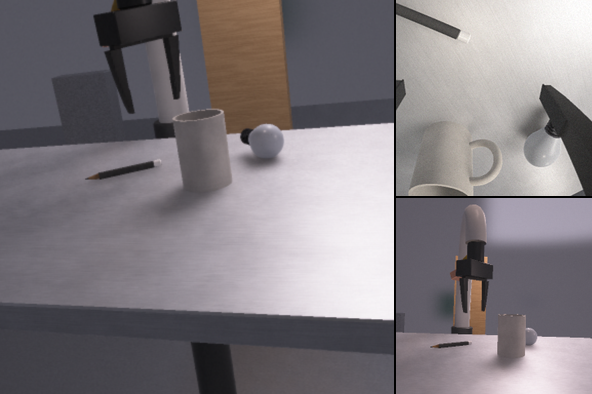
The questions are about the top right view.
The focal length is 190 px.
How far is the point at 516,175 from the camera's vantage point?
1.060 feet

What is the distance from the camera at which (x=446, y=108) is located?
0.230 meters

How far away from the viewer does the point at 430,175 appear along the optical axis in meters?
0.169

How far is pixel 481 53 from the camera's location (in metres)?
0.198

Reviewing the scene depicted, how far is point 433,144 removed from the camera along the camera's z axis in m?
0.206

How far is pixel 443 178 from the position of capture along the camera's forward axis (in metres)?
0.167

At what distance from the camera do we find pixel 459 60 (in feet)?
0.654

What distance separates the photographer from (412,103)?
0.726ft
